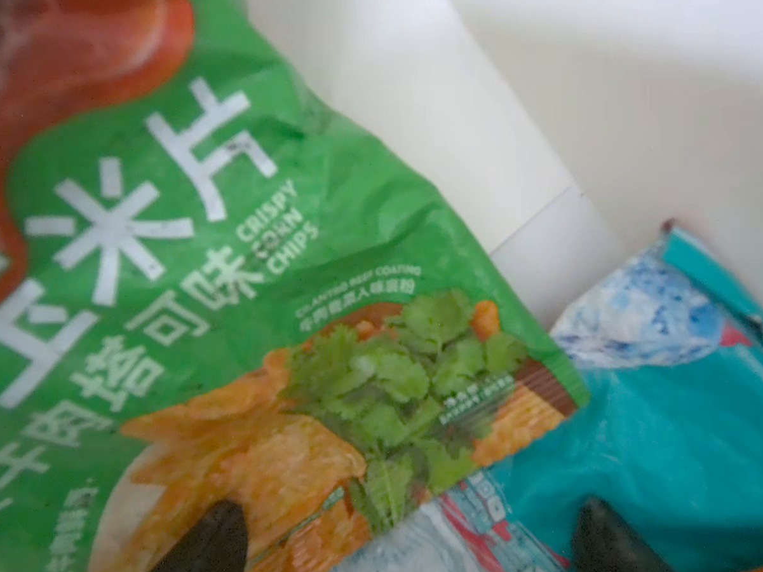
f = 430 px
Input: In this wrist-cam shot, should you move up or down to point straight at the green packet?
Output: up
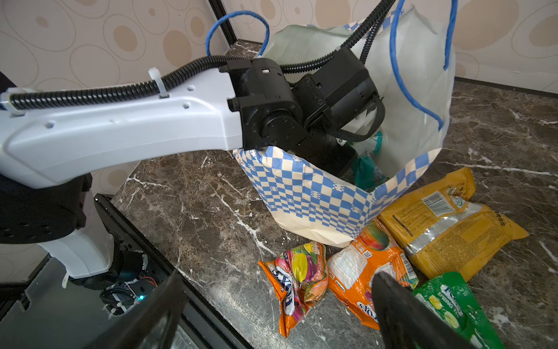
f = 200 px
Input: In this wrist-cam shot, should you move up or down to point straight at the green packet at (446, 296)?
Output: down
